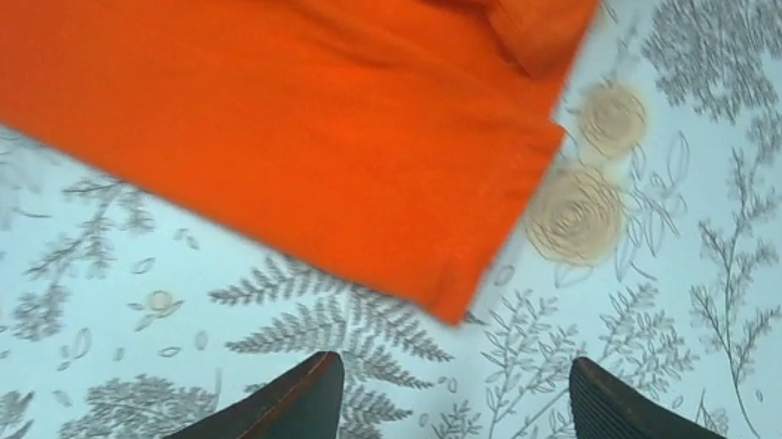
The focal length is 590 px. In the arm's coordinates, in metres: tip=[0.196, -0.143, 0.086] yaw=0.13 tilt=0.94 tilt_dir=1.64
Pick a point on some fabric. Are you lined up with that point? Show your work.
Fabric: pixel (344, 98)
Spot straight below the gripper: (438, 355)
Error right in the image ≈ -0.036 m
Error up in the image ≈ 0.095 m
Image right, in the arm's axes = (cos(yaw), sin(yaw)) = (cos(0.13), sin(0.13)) = (0.992, 0.130)
Image up, in the arm's axes = (-sin(yaw), cos(yaw)) = (-0.130, 0.992)
Move = error right · image right + error up · image up = -0.036 · (0.992, 0.130) + 0.095 · (-0.130, 0.992) = (-0.048, 0.090) m
Goal = tip + move = (0.196, -0.143) + (-0.048, 0.090) = (0.148, -0.053) m
Distance to move = √((-0.048)² + 0.090²) = 0.102 m
Lined up (within 0.02 m)? 0.102 ≥ 0.02, so no
